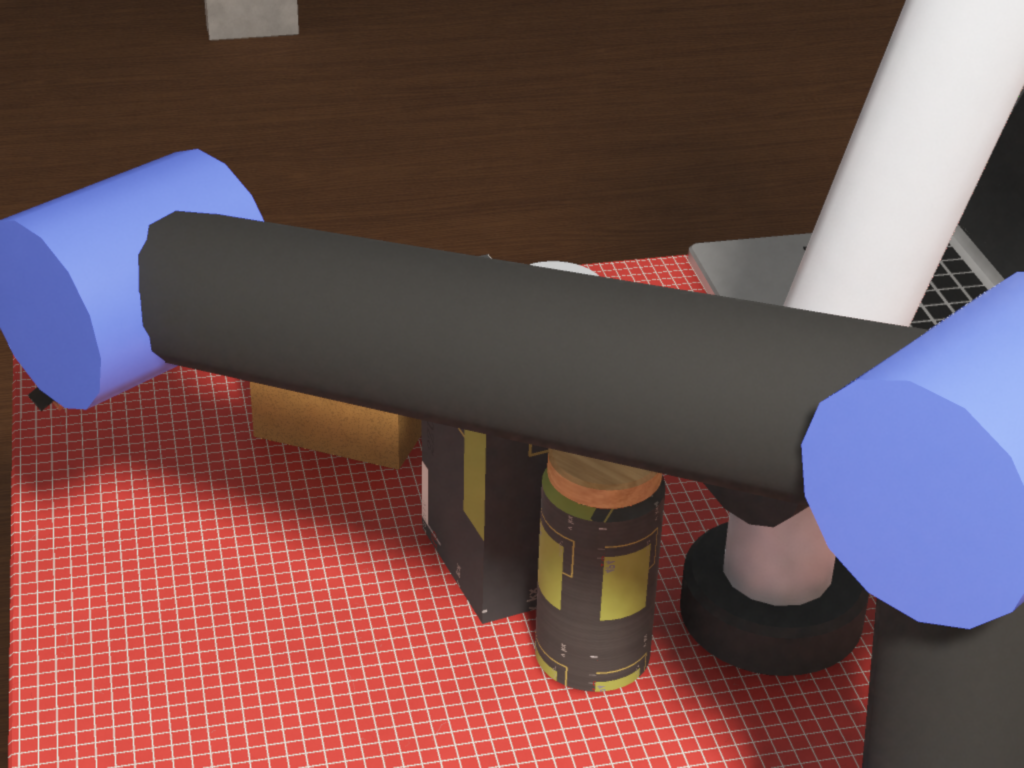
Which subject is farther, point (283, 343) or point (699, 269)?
point (699, 269)

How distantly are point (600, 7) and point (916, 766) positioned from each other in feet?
11.605

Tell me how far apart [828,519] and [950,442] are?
2.48 inches

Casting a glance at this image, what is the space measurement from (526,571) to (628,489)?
0.436 feet

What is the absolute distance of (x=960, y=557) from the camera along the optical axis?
1.796ft

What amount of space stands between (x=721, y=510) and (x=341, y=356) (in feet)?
1.478

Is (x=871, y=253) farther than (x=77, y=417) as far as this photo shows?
No

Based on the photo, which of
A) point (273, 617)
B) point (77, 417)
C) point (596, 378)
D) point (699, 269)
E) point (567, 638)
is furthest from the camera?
point (699, 269)

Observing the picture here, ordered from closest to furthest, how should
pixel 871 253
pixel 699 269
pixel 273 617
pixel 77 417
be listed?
pixel 871 253
pixel 273 617
pixel 77 417
pixel 699 269

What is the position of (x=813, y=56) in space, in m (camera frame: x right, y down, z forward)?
(0.650, -0.706, 3.822)

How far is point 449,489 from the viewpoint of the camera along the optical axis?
3.245ft

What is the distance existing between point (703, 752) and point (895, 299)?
0.847 feet

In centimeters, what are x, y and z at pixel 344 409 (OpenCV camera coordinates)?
(-10.3, 1.6, 108.9)

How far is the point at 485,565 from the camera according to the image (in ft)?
3.158

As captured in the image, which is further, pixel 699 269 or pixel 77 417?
pixel 699 269

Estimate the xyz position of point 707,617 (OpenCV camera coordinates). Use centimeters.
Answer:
(10.6, 12.6, 95.7)

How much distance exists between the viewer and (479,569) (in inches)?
38.19

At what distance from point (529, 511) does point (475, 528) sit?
3.2 cm

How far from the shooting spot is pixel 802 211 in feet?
10.662

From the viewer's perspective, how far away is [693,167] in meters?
3.383

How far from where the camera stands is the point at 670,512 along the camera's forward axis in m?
1.074

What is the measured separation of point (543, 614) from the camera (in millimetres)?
930

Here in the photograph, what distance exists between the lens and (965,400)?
0.526m
